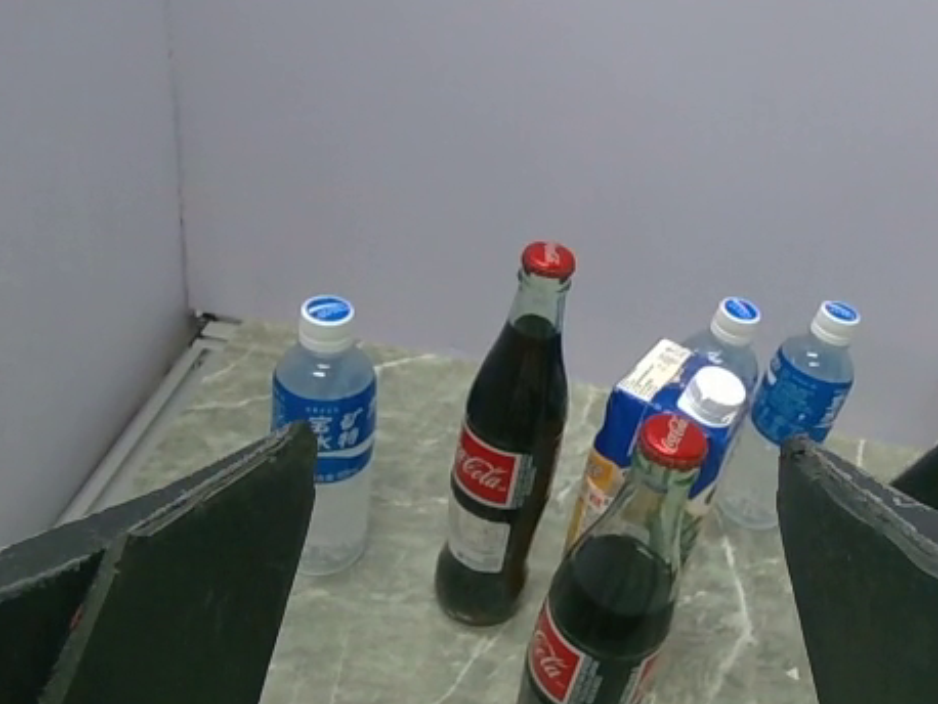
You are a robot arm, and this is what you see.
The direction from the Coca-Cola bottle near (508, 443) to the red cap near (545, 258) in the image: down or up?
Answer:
Up.
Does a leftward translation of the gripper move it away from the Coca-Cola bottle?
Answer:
No.
